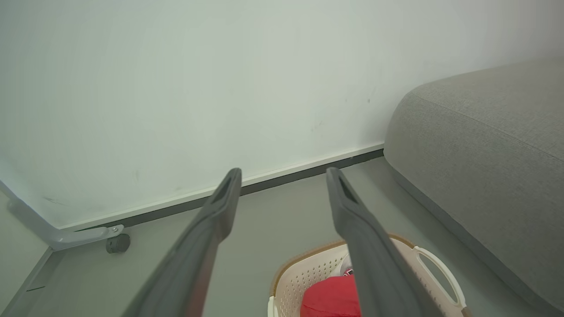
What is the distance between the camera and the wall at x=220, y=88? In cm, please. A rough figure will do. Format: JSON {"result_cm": 56}
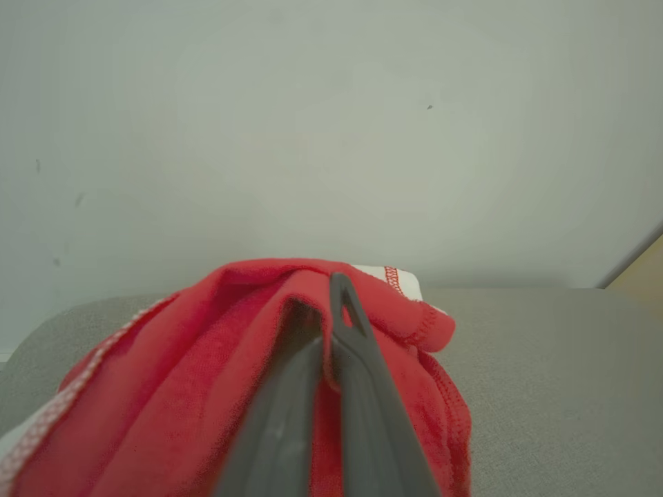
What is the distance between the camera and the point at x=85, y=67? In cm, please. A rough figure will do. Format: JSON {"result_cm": 29}
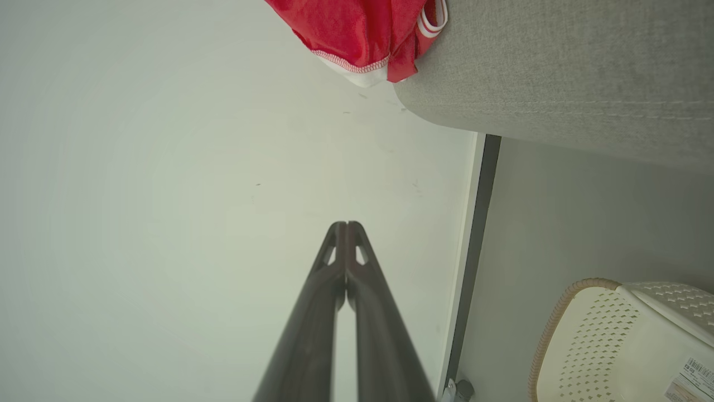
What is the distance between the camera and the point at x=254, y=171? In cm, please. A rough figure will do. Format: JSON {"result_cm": 62}
